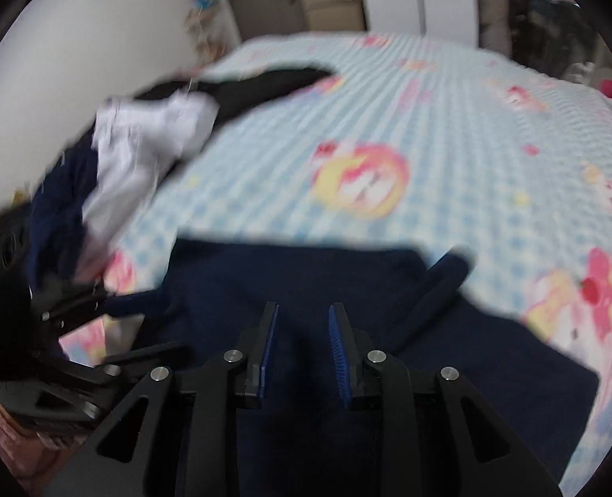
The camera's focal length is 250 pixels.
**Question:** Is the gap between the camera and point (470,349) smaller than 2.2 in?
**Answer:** No.

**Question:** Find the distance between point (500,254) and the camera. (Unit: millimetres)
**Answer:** 160 mm.

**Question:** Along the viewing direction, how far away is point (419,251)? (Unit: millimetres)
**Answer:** 175 mm.

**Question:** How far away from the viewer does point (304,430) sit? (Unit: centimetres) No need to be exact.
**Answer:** 12 cm.

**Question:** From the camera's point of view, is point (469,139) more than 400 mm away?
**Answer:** No.

